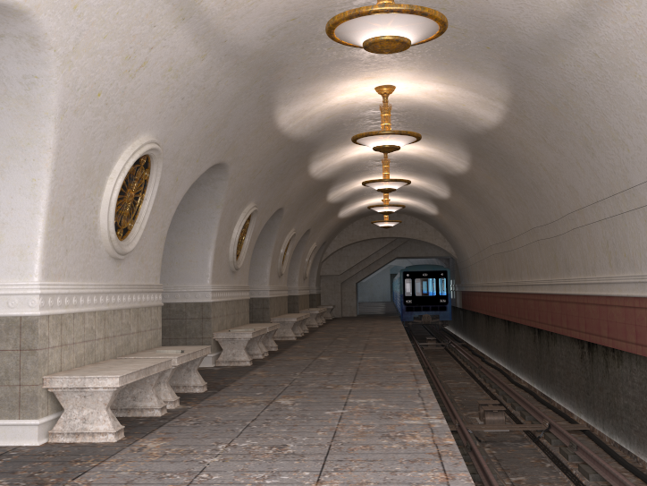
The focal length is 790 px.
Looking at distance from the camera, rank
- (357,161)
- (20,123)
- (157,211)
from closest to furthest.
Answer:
(20,123) → (157,211) → (357,161)

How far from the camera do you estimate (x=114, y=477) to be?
16.2 ft

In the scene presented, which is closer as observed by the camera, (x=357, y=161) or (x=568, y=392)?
(x=568, y=392)

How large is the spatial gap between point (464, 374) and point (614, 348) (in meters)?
10.2

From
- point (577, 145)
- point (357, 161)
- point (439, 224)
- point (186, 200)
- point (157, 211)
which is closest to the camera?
point (157, 211)

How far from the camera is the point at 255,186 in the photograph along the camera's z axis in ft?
43.1

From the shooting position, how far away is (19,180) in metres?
6.06

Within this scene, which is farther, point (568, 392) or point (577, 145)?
point (568, 392)

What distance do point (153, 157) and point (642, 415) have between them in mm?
6470

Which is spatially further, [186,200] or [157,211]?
[186,200]

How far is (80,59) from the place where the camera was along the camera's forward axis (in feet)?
18.7

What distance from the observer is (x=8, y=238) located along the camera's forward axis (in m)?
6.14

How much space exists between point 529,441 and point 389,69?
5.74m

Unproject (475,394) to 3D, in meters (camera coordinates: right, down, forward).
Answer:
(3.23, 3.19, 16.85)

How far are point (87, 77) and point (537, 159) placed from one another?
7.63 metres

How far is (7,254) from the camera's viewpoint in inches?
241

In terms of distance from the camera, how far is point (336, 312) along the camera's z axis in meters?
32.1

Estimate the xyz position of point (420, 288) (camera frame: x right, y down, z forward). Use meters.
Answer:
(4.17, 1.95, 34.10)

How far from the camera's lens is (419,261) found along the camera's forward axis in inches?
2165

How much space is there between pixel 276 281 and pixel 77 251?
12.5 meters

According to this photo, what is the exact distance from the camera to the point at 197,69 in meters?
7.63

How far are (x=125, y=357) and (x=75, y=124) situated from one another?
261 cm

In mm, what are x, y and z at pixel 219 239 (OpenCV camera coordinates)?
(-1614, -57, 12292)
